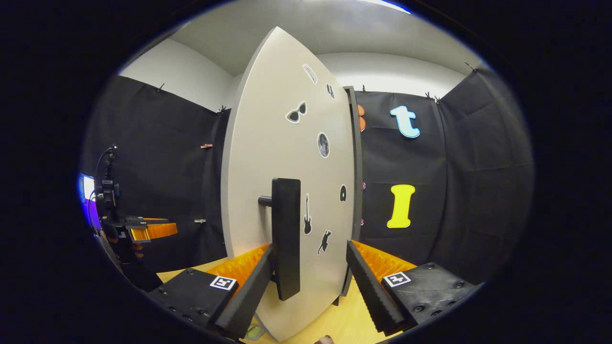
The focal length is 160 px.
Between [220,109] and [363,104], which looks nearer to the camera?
[363,104]

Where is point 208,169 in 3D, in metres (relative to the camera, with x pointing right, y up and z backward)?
(-0.850, 0.059, -1.122)

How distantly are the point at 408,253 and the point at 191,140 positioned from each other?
1.93 m

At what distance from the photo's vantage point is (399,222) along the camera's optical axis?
30.98 inches

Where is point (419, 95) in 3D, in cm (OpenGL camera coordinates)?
(86.9, 70.3, -78.8)

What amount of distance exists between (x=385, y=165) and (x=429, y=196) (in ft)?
1.28

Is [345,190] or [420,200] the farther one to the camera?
[420,200]

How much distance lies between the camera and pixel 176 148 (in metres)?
0.88

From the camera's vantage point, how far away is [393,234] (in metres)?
0.79

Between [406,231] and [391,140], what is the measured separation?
66.5 centimetres

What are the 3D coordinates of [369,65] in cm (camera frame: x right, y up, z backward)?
(54.8, 108.8, -92.5)

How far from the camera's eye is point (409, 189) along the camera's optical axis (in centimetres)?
78.3

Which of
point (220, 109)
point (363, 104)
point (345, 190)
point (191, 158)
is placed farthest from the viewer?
point (220, 109)

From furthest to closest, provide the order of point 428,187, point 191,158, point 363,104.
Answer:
point 191,158 > point 363,104 > point 428,187

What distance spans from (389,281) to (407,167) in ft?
3.06

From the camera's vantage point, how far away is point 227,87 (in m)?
1.33

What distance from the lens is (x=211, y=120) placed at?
116.4 centimetres

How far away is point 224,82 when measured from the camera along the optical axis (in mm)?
1280

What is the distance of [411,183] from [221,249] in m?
1.63

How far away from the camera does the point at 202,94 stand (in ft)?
3.46

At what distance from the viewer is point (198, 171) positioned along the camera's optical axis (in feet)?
3.50

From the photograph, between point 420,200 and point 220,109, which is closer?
point 420,200

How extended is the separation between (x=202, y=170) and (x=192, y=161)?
12.6 centimetres
